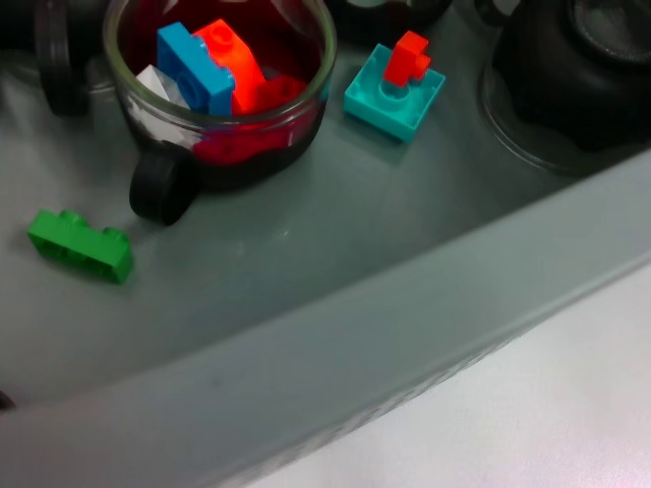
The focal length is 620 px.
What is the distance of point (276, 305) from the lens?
0.218 metres

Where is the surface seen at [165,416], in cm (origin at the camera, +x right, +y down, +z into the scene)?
(-1.2, 1.4, 5.1)

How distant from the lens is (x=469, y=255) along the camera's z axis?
2.38 inches

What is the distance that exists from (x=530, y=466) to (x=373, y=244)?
0.093 metres

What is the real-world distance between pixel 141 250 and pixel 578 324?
163mm

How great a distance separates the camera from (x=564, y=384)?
0.223 metres

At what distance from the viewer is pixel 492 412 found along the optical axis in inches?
8.46

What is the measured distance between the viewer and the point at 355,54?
27.0 centimetres

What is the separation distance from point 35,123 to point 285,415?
0.222 metres

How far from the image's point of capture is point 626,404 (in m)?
0.223

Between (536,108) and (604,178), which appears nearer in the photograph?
(604,178)

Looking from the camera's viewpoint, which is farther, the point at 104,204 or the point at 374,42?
the point at 374,42

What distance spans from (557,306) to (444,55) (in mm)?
237

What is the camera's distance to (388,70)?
0.799 feet

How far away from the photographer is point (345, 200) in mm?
239

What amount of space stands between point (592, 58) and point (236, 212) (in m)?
0.139

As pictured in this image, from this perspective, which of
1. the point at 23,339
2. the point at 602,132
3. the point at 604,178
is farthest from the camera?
the point at 602,132

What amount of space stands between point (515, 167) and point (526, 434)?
0.106 meters

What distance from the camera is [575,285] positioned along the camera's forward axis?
6.1cm

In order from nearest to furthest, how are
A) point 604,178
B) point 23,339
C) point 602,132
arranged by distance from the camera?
point 604,178, point 23,339, point 602,132

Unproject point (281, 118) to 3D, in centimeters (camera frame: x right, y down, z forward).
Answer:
(-1.2, -4.1, 19.5)

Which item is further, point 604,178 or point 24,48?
point 24,48

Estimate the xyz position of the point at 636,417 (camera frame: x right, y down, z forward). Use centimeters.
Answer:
(11.2, 6.0, 22.1)
